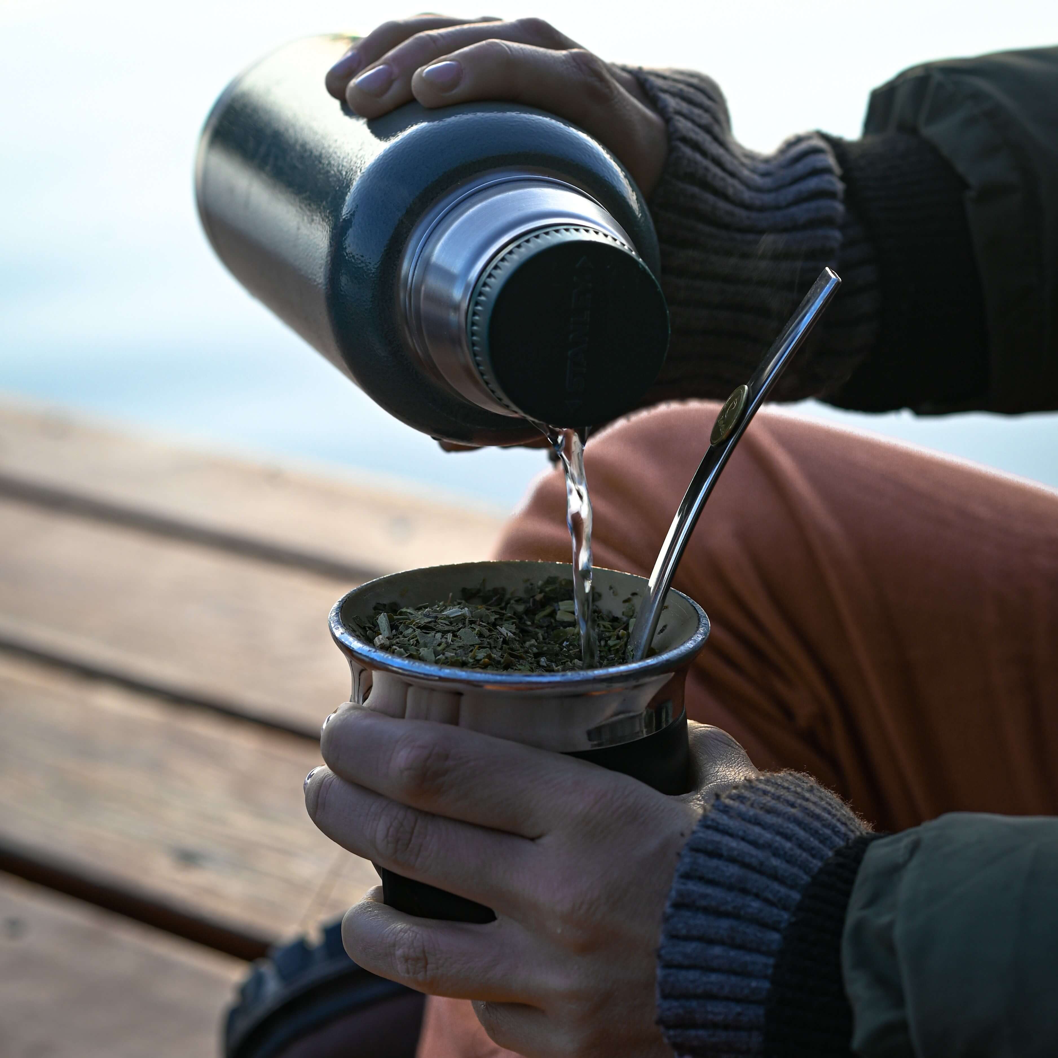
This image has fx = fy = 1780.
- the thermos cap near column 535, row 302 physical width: 6 centimetres
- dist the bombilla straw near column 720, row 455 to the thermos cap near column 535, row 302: 7 centimetres
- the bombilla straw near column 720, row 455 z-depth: 47 centimetres
